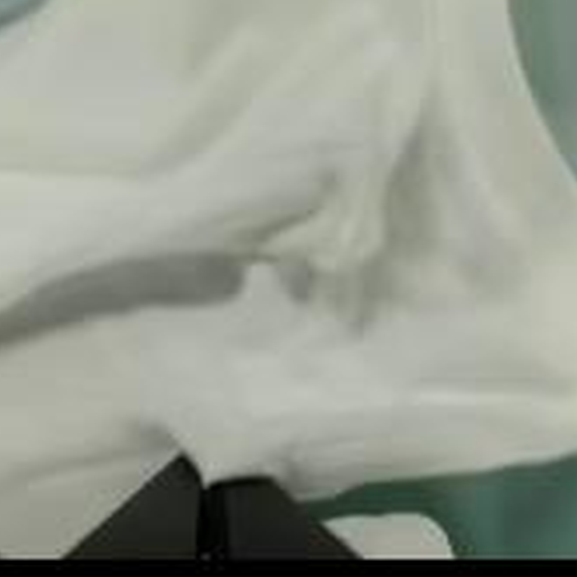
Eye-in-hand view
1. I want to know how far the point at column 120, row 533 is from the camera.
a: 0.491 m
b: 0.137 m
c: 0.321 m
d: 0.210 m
b
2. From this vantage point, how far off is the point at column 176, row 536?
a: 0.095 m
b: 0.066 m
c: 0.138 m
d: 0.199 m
c
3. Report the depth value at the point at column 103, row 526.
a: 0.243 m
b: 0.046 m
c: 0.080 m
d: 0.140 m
d
